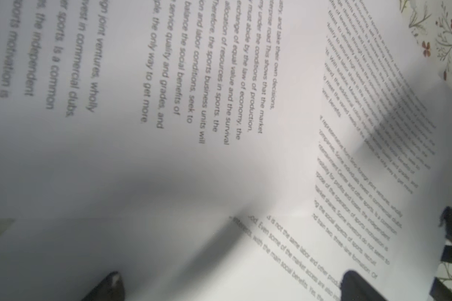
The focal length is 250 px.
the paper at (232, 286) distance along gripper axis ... 2cm
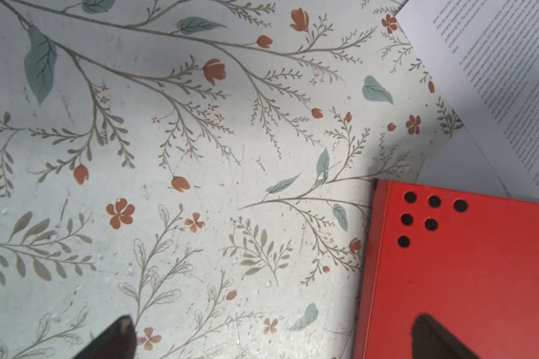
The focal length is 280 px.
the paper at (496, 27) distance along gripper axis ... 24cm
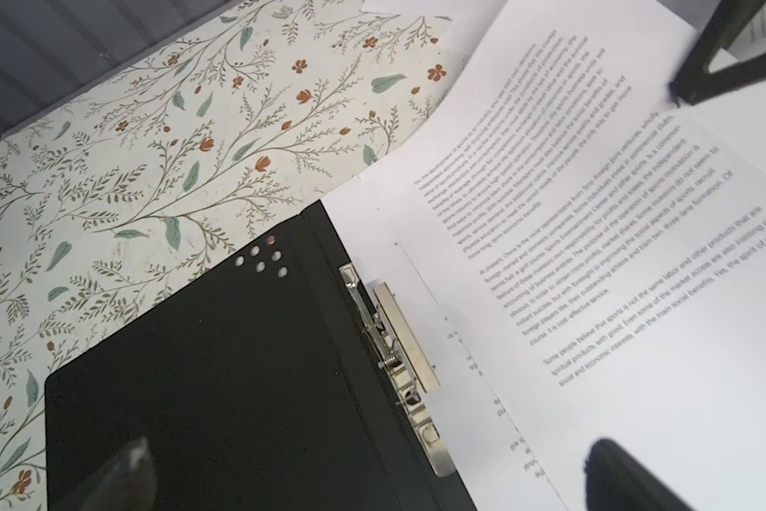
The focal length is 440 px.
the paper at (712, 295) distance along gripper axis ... 14cm
